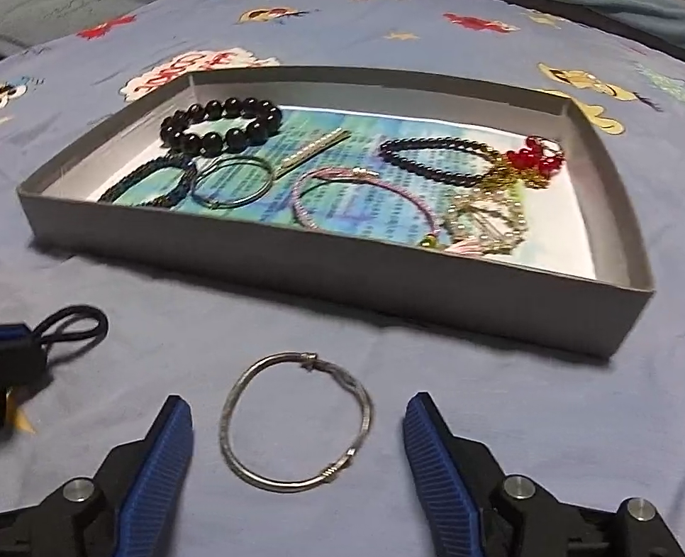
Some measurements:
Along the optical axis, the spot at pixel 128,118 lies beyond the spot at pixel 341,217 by 6 cm.
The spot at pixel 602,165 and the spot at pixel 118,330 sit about 24 cm from each other.
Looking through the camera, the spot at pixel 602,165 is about 19 cm away.
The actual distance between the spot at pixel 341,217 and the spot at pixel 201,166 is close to 10 cm.
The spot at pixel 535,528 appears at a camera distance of 6 cm.
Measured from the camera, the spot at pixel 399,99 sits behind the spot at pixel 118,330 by 14 cm.
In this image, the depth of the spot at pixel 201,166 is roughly 25 cm.
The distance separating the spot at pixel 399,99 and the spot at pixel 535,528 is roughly 28 cm.
